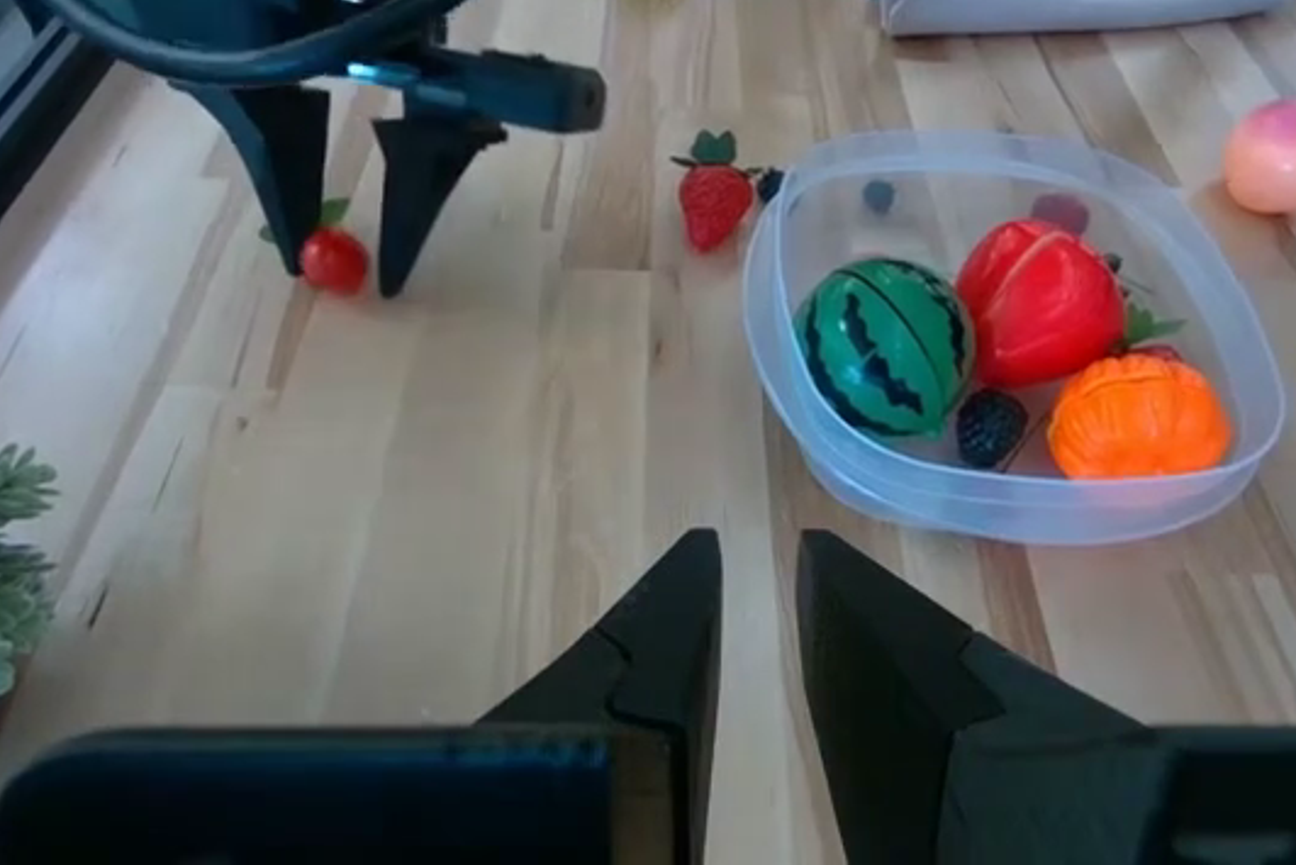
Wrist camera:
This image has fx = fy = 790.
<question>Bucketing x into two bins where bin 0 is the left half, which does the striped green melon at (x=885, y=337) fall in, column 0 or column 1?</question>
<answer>column 1</answer>
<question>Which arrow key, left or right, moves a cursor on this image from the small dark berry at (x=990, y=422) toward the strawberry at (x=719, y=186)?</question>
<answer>left</answer>
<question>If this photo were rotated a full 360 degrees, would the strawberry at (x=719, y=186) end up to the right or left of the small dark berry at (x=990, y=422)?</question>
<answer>left</answer>
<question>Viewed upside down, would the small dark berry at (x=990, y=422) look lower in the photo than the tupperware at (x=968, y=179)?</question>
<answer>no</answer>
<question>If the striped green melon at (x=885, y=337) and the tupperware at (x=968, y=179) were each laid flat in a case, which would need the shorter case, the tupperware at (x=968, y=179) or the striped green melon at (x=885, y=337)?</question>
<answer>the striped green melon</answer>
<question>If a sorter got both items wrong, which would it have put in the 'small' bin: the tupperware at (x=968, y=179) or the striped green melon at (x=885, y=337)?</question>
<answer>the tupperware</answer>
